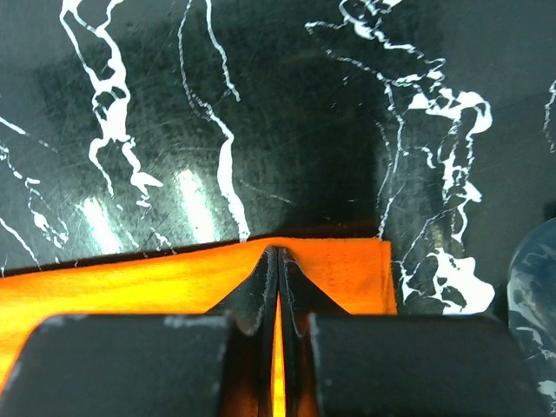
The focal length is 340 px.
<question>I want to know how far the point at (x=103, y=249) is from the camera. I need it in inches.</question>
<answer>6.3</answer>
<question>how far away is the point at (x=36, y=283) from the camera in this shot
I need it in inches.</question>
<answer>6.3</answer>
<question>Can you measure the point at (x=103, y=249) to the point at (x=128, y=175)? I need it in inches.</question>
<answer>1.6</answer>
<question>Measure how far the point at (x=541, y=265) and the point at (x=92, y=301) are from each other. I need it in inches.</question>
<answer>7.8</answer>
